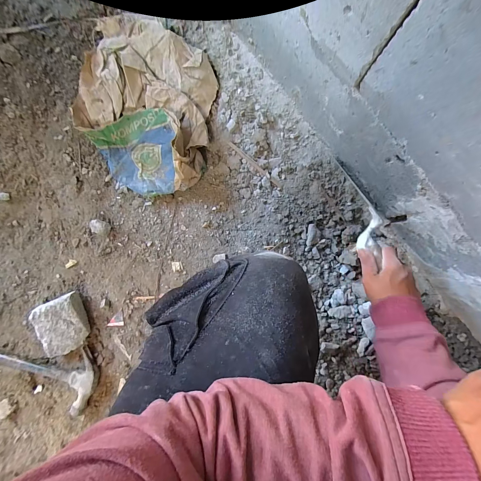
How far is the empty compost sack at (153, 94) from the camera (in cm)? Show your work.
Edges: (144, 19), (144, 195)
Actual span ≈ 34.8 cm
Apparent span = 195 − 19 = 176 px
Focal length ≈ 250 px
Distance = focal length × actual span ÷ apparent span = 250 × 34.8 ÷ 176 = 49.4 cm
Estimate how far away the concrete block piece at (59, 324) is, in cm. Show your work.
Edges: (36, 336), (87, 314)
Actual span ≈ 11.9 cm
Apparent span = √((87 − 36)² + (336 − 314)²) = 56 px
Distance = focal length × actual span ÷ apparent span = 250 × 11.9 ÷ 56 = 53.1 cm
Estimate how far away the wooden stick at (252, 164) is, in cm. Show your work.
Edges: (227, 142), (282, 187)
Actual span ≈ 14.6 cm
Apparent span = √((282 − 227)² + (187 − 142)²) = 71 px
Distance = focal length × actual span ÷ apparent span = 250 × 14.6 ÷ 71 = 51.4 cm
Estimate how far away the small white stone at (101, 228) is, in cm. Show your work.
Edges: (89, 227), (111, 227)
Actual span ≈ 4.7 cm
Apparent span = 111 − 89 = 22 px
Distance = focal length × actual span ÷ apparent span = 250 × 4.7 ÷ 22 = 53.4 cm
